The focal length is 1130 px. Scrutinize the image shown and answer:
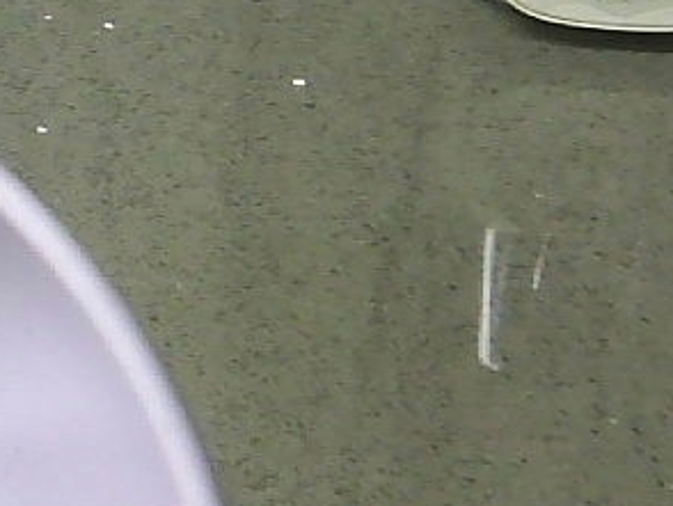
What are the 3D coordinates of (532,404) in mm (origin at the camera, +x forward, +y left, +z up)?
(506, -86, -67)

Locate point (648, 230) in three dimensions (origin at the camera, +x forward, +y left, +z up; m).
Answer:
(0.578, -0.154, 0.011)

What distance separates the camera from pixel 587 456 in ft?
1.595

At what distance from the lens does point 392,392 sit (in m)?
0.510

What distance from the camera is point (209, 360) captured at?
1.722 ft

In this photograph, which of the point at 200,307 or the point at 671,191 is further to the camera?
the point at 671,191

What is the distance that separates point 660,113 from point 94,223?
313mm

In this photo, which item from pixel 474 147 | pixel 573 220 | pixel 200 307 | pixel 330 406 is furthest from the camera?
pixel 474 147

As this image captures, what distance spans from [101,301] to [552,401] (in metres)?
0.424

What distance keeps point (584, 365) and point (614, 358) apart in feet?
0.045

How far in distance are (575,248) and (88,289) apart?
0.487 m

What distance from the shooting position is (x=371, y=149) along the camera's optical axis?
62.5 cm

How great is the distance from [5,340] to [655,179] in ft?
1.669

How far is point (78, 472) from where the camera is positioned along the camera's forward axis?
0.467ft

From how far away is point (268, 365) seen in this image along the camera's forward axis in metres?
0.522

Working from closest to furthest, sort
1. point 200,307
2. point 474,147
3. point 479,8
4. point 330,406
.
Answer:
point 330,406
point 200,307
point 474,147
point 479,8

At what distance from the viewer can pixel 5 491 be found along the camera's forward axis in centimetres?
14.9

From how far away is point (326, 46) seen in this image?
0.691m

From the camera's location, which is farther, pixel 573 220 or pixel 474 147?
pixel 474 147

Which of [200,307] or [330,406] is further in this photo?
[200,307]

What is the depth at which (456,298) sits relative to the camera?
1.803ft

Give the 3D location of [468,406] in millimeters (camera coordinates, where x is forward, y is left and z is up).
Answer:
(505, -58, -68)

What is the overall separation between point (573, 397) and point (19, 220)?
427 millimetres
